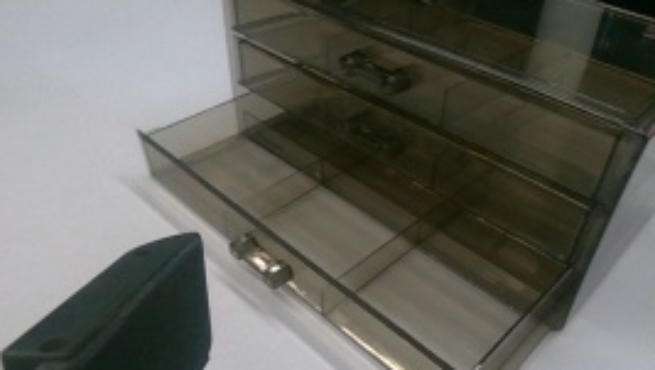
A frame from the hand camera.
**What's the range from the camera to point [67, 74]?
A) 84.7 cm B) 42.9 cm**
B

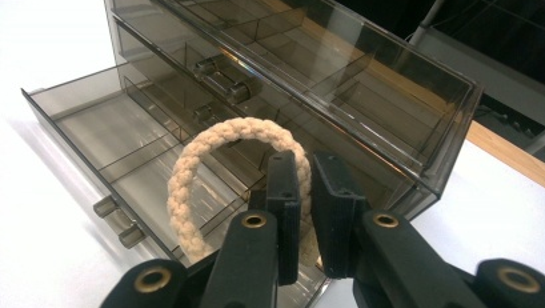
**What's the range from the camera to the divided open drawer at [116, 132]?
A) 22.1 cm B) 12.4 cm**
A

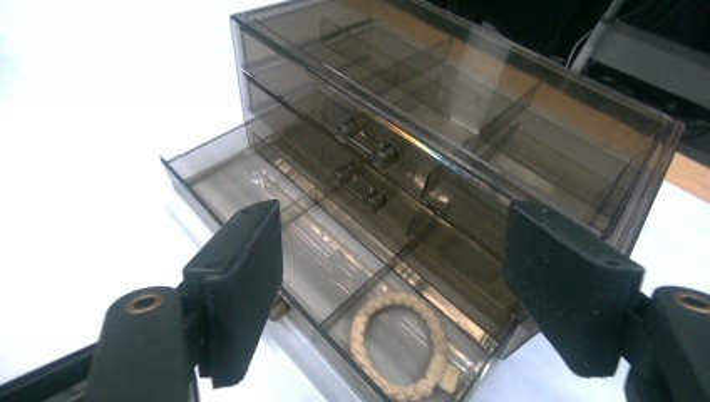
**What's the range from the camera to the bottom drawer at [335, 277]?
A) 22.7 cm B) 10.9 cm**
A

